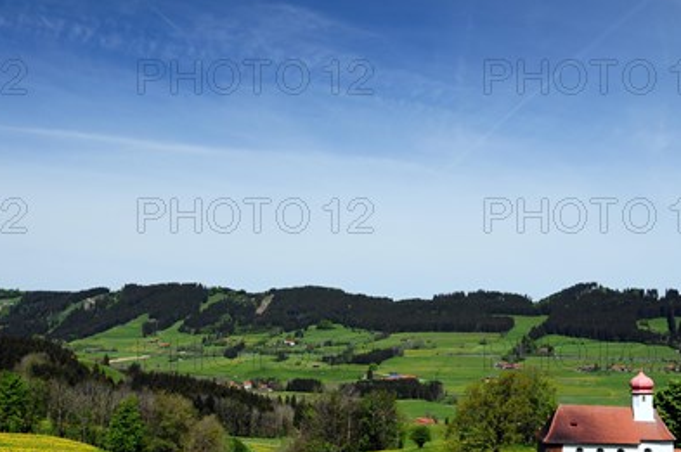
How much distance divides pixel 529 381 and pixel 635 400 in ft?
38.2

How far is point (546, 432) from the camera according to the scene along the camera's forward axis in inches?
2987

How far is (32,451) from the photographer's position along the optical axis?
45.9 metres

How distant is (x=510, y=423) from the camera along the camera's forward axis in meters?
77.4

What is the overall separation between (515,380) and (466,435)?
8164 millimetres

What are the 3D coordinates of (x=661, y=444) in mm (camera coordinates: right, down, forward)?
(33919, 23212, 75954)

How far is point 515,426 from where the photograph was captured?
77.1 m

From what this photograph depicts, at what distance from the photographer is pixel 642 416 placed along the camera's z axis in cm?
7834

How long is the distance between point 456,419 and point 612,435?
16144 millimetres

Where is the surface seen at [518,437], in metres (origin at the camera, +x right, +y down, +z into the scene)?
(19.59, 23.32, 78.14)

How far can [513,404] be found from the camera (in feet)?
253

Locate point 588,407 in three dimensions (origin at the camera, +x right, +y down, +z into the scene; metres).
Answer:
(26.82, 19.80, 77.54)

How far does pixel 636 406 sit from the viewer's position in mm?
78622

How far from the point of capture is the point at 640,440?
7562 centimetres

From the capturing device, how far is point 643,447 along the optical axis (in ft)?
248
